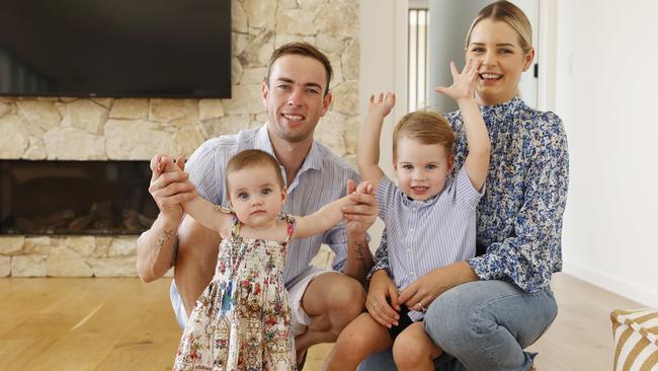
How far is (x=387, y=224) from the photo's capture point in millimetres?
1797

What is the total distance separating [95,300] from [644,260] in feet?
8.89

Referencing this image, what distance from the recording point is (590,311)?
3256 millimetres

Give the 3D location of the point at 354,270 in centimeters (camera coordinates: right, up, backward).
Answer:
(7, -23, -193)

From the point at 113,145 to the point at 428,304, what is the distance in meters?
3.11

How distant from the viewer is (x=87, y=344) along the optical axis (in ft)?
8.63

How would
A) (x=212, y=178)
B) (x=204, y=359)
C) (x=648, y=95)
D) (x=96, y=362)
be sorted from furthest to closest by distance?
(x=648, y=95)
(x=96, y=362)
(x=212, y=178)
(x=204, y=359)

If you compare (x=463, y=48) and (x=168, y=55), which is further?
(x=463, y=48)

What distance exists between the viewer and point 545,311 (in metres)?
1.64

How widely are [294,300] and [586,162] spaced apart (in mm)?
2798

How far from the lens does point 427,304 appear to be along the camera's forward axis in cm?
164

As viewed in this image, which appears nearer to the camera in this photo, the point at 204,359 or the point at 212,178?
the point at 204,359

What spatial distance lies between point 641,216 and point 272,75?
2.35m

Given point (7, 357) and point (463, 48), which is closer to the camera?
point (7, 357)

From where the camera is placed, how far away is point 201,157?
196cm

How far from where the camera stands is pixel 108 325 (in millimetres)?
2945

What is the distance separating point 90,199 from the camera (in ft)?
14.5

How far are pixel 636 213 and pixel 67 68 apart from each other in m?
3.28

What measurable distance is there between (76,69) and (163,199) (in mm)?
2937

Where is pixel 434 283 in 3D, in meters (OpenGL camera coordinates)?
(0.24, -0.22, -1.63)

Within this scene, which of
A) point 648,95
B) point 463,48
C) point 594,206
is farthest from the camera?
point 463,48

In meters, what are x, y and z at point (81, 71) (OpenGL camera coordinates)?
(-1.47, 0.68, -4.25)

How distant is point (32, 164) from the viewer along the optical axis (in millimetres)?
4391
